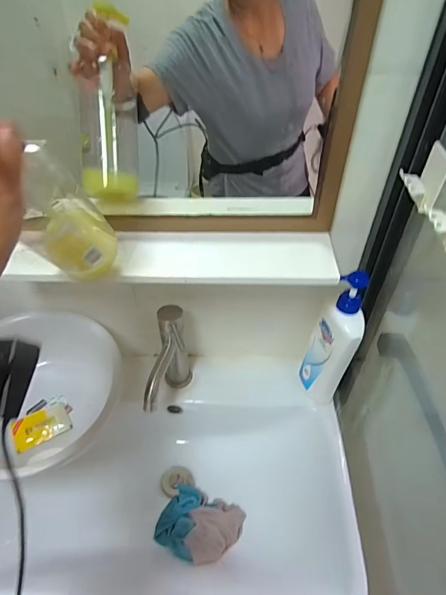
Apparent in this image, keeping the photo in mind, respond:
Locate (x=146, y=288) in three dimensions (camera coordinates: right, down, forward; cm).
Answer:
(-14.6, -1.1, 72.6)

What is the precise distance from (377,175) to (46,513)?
2.431ft

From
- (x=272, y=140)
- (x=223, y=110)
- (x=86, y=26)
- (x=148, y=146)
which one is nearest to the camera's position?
(x=86, y=26)

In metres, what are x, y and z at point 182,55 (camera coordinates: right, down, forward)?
(-0.094, -0.533, 0.929)

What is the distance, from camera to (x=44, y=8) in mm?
1855

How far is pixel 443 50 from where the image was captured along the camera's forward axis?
1.440 ft

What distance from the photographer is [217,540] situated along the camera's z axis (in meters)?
0.613

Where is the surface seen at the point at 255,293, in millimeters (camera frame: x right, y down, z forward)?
(62, -2, 769)

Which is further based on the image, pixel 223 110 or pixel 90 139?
pixel 223 110

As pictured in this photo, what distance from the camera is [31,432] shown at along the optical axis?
66.0 centimetres

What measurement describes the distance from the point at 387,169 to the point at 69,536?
0.764 m

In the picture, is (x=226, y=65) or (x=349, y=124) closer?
(x=349, y=124)

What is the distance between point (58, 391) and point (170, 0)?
2121 mm

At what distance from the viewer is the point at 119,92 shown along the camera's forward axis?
0.635 meters

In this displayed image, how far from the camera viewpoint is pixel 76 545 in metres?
0.618

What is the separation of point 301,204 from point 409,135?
0.148 metres

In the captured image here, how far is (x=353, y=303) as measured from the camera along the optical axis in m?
0.607

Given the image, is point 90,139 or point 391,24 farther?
point 90,139

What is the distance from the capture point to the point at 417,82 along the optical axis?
0.469 metres

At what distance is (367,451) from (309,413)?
0.386 ft

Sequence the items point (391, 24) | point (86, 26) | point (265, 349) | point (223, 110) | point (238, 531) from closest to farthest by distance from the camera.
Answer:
point (391, 24)
point (86, 26)
point (238, 531)
point (265, 349)
point (223, 110)

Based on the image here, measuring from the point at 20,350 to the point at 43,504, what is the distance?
0.452 m

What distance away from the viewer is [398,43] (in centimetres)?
45.4
